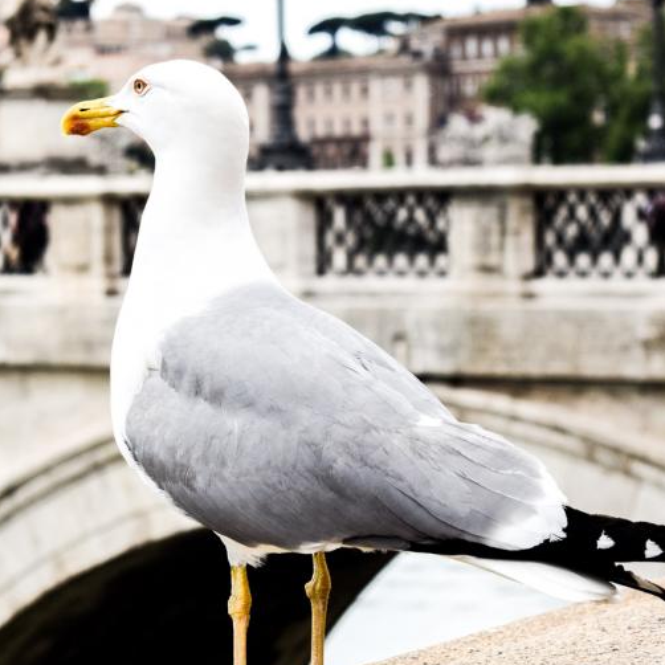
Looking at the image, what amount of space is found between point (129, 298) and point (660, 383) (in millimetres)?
5490

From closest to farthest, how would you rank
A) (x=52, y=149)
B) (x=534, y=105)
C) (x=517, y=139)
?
(x=52, y=149) → (x=517, y=139) → (x=534, y=105)

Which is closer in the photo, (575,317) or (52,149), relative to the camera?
(575,317)

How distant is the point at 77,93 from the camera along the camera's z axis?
512 inches

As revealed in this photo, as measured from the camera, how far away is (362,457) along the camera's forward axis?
380 centimetres

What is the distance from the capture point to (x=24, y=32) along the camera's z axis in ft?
41.7

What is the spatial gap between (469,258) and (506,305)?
0.34 metres

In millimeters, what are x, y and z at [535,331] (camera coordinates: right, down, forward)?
(980, -3, 9532)

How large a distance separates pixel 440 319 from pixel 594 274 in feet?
2.60

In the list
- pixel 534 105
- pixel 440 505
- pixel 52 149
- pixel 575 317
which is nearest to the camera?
pixel 440 505

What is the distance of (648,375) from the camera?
9.35m

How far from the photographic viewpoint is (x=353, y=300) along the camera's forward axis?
9.95 metres

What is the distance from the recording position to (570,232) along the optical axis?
1000 centimetres

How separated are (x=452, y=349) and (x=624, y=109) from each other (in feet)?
214

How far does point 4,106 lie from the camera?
494 inches

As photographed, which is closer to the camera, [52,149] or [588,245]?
[588,245]

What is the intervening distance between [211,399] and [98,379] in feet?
22.6

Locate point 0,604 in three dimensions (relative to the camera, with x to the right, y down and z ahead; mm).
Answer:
(-1940, 1591, 11570)

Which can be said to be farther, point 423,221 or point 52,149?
point 52,149

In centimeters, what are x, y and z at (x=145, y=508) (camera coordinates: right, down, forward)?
(-104, 97, 1094)

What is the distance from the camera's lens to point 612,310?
9.33m

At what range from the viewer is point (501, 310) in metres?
9.56

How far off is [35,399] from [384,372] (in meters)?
7.24
